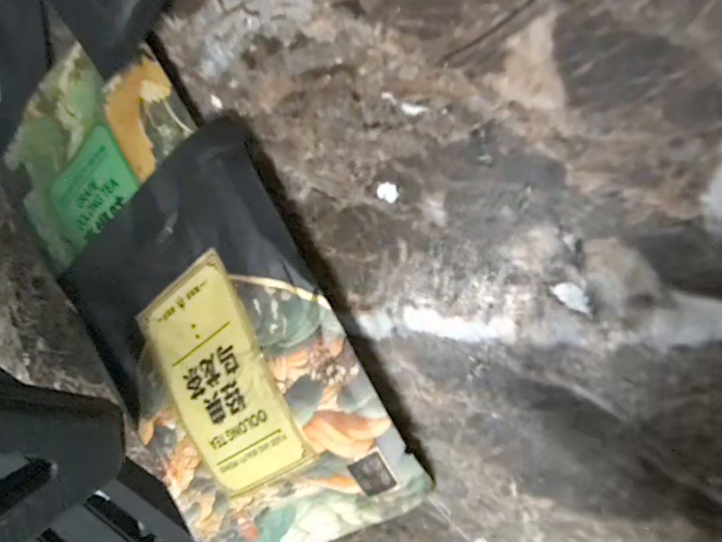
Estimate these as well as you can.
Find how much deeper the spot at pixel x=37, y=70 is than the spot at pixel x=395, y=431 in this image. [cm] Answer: roughly 3.9 cm
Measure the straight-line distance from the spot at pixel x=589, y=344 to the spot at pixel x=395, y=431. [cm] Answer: roughly 4.6 cm
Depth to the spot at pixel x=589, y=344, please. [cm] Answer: roughly 11.8 cm
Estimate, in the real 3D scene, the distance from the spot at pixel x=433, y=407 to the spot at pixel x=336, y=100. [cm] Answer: roughly 6.1 cm
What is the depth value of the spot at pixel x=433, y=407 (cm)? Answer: roughly 14.0 cm
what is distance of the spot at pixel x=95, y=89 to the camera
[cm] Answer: roughly 16.6 cm
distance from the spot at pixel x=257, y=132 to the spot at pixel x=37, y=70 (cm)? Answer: roughly 7.7 cm
